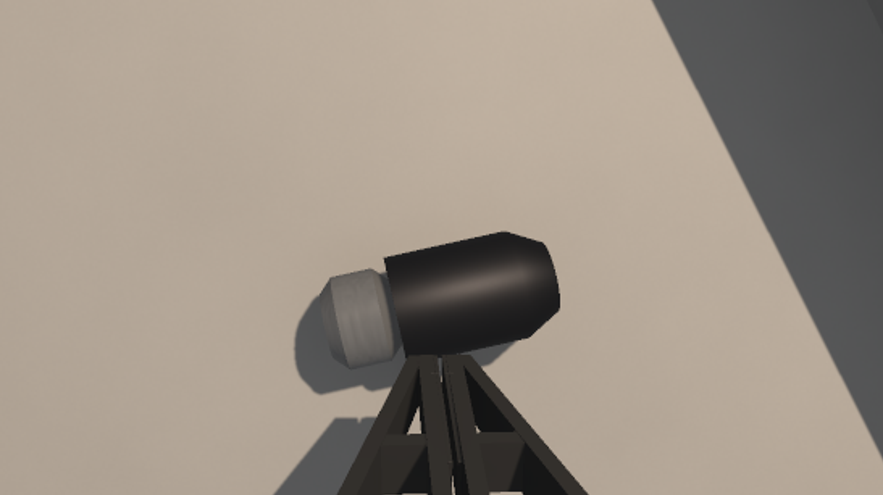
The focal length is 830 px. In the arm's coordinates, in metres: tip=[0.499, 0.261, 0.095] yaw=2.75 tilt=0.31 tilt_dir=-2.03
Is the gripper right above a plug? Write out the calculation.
Plug: at (441, 300)
Spot straight below the gripper: (431, 354)
Gap right in the picture: about 0.002 m
Gap up in the picture: about 0.012 m
Picture right, in the arm's axes = (cos(yaw), sin(yaw)) = (cos(2.75), sin(2.75)) = (-0.924, 0.382)
Picture up, in the arm's axes = (-sin(yaw), cos(yaw)) = (-0.382, -0.924)
Move = gap right * picture right + gap up * picture up = 0.002 * (-0.924, 0.382) + 0.012 * (-0.382, -0.924) = (-0.006, -0.010) m
Target = tip + move = (0.499, 0.261) + (-0.006, -0.010) = (0.493, 0.251) m
Distance to move = sqrt((-0.006)^2 + (-0.010)^2) = 0.012 m
Lined up (within 0.02 m)? 0.012 < 0.02, so yes
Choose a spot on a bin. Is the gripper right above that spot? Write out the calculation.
Bin: at (344, 120)
Spot straight below the gripper: (431, 354)
Gap right in the picture: about -0.015 m
Gap up in the picture: about 0.047 m
Picture right, in the arm's axes = (cos(yaw), sin(yaw)) = (cos(2.75), sin(2.75)) = (-0.924, 0.382)
Picture up, in the arm's axes = (-sin(yaw), cos(yaw)) = (-0.382, -0.924)
Move = gap right * picture right + gap up * picture up = -0.015 * (-0.924, 0.382) + 0.047 * (-0.382, -0.924) = (-0.004, -0.049) m
Target = tip + move = (0.499, 0.261) + (-0.004, -0.049) = (0.495, 0.212) m
Distance to move = sqrt((-0.004)^2 + (-0.049)^2) = 0.049 m
Lined up (within 0.02 m)? 0.049 >= 0.02, so no
